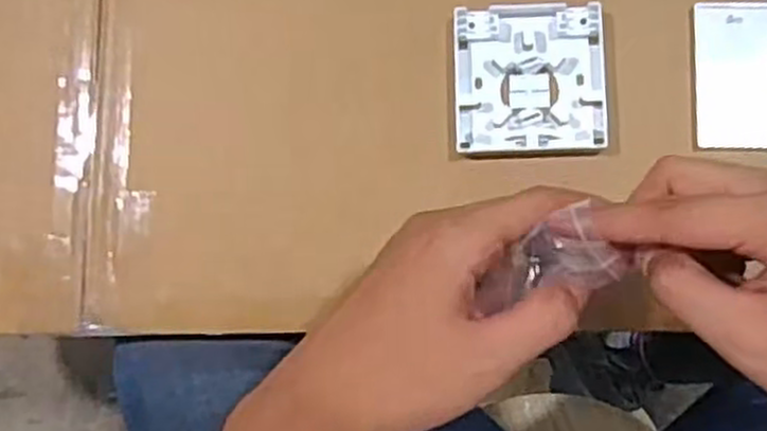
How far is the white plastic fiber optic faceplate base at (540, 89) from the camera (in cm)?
48.5
